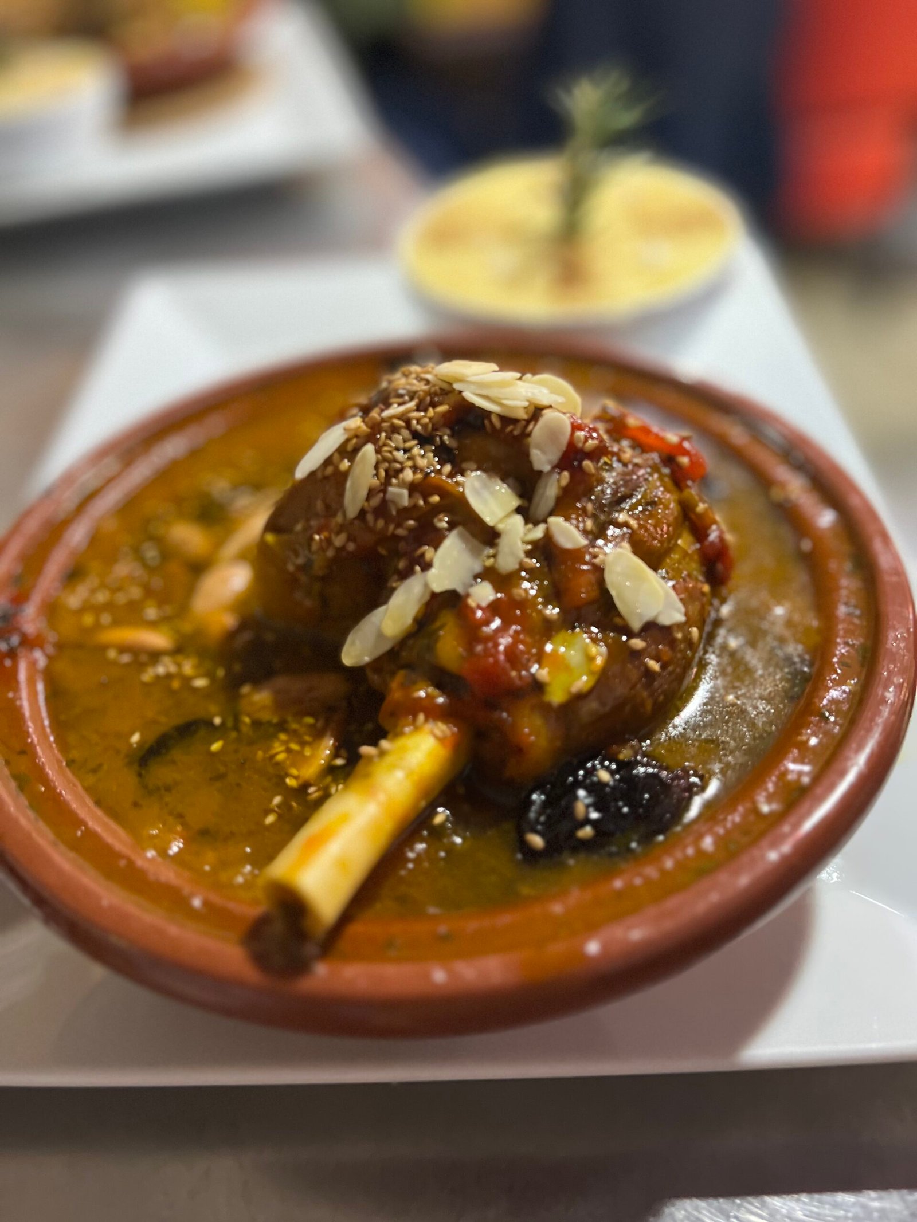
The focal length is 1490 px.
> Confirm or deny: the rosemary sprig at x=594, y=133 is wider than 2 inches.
no
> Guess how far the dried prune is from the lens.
11.4 inches
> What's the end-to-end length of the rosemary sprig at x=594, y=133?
2.5 inches
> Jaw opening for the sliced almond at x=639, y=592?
0.4 inches
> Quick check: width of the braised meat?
3.5 inches
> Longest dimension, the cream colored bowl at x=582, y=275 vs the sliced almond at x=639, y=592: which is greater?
the cream colored bowl
